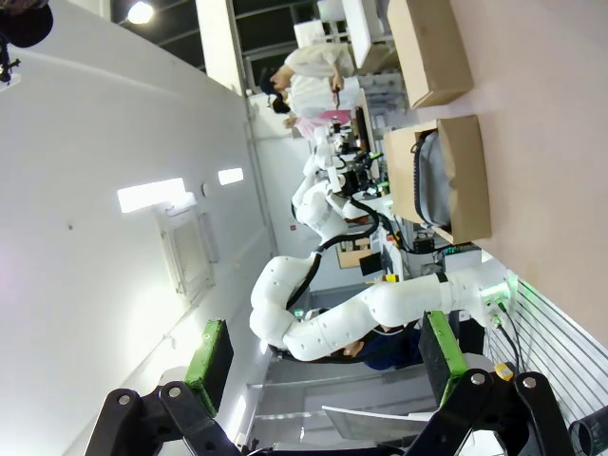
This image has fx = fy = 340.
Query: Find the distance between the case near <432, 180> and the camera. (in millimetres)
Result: Approximately 704 millimetres
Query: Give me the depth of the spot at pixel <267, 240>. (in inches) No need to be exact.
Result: Approximately 229 inches
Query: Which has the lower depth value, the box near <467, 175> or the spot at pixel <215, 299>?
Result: The box near <467, 175>
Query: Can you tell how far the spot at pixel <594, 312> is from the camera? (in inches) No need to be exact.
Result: Approximately 12 inches
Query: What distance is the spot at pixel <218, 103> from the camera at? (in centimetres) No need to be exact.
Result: Approximately 446 centimetres
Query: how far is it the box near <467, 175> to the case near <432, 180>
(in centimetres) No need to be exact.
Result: Approximately 11 centimetres
